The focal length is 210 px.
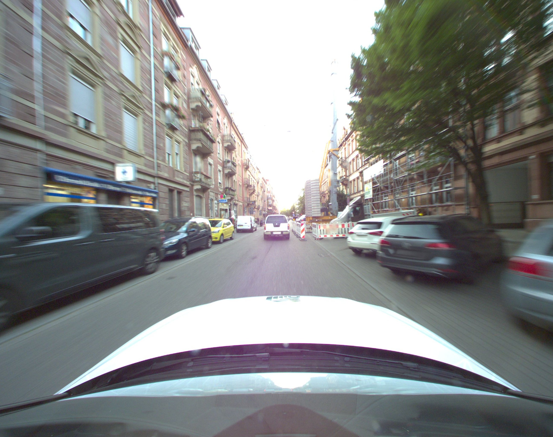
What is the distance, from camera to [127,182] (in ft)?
33.3

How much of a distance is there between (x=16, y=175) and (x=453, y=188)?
804 inches

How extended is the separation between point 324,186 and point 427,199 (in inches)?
1889

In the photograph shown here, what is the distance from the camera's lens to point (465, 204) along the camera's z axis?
13834mm

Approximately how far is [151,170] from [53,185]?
5.27 meters

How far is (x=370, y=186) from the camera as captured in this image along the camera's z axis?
27.0 meters

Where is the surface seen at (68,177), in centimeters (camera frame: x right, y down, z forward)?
(-753, -141, 736)

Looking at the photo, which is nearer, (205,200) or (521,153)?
(521,153)

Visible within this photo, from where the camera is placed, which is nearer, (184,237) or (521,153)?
(184,237)

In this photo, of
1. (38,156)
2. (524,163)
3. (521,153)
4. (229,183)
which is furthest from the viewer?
(229,183)

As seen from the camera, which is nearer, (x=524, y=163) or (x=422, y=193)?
(x=524, y=163)

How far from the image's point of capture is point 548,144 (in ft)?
31.0

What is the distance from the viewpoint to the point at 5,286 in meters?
2.89

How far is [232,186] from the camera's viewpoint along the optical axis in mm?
30583

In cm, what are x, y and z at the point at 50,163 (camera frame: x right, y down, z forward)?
(-766, -177, 689)

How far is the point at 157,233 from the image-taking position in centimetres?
623

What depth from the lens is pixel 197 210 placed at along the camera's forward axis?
18.8 metres

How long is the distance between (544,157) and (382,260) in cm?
1176

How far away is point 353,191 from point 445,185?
2128 cm

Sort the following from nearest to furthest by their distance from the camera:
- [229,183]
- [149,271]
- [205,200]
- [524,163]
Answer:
[149,271] → [524,163] → [205,200] → [229,183]

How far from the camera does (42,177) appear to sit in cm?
653

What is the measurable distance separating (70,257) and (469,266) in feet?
24.6

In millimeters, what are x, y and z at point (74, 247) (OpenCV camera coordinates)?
(-3595, 527, 3606)
